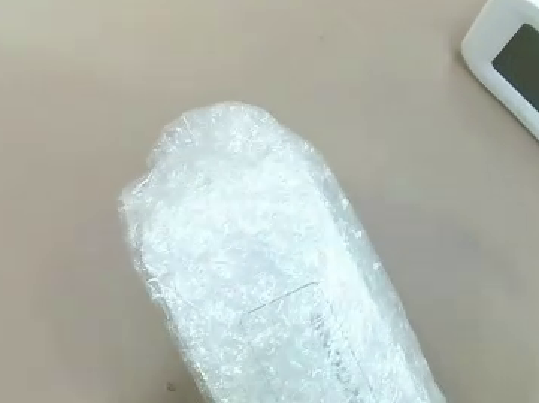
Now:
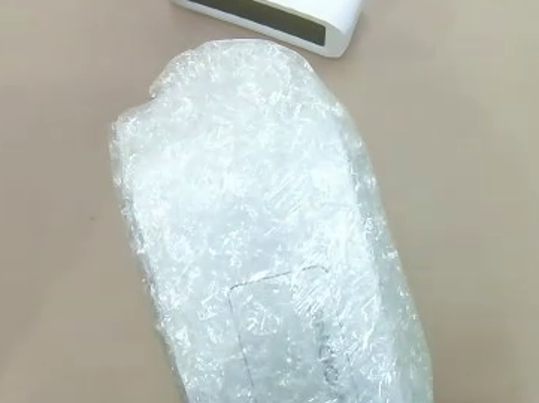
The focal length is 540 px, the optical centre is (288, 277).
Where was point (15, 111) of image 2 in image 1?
[83, 111]
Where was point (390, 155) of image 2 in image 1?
out of view
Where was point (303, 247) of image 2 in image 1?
moved
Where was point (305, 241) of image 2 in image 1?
moved
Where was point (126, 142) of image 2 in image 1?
moved
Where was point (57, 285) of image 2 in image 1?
out of view
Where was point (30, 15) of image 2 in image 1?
out of view
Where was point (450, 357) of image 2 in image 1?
out of view
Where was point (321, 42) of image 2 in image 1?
out of view
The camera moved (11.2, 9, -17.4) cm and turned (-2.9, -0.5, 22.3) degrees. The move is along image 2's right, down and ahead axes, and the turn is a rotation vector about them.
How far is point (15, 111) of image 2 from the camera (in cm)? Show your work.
Same point in image 1: (83, 111)
Lens distortion: too large to triangulate
Estimated depth ≈ 37.7 cm
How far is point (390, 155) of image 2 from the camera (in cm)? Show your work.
Same point in image 1: out of view, so can't triangulate
Estimated depth ≈ 37.1 cm
